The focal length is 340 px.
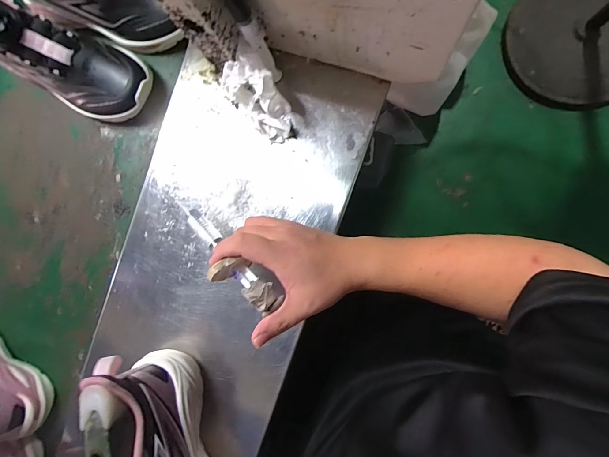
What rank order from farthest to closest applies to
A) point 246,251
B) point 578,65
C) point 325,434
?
point 578,65, point 325,434, point 246,251

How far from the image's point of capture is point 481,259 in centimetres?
30.3

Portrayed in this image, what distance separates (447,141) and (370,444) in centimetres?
95.7

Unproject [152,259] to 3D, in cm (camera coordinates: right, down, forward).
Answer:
(-18.0, 3.6, 39.8)

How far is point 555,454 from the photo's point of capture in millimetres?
166

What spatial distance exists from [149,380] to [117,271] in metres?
0.145

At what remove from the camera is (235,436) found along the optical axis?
15.05 inches

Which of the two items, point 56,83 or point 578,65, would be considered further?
point 578,65

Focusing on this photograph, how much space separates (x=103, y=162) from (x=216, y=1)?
0.271 meters

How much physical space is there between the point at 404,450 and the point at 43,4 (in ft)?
1.933

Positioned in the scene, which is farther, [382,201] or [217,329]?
[382,201]

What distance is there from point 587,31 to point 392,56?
974 millimetres

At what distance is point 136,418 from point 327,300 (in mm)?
200

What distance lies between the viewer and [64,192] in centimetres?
43.6

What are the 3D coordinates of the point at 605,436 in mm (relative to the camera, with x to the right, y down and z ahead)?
(145, 100, 162)

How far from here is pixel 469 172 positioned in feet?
3.400

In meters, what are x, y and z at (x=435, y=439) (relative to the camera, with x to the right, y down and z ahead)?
(0.096, 0.155, 0.247)

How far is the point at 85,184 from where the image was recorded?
1.440 ft

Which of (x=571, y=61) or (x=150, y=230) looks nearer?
(x=150, y=230)

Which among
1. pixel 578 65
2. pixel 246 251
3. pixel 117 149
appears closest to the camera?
pixel 246 251

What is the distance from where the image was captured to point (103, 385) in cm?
28.9

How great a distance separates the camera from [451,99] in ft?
3.327

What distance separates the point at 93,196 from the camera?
0.440m
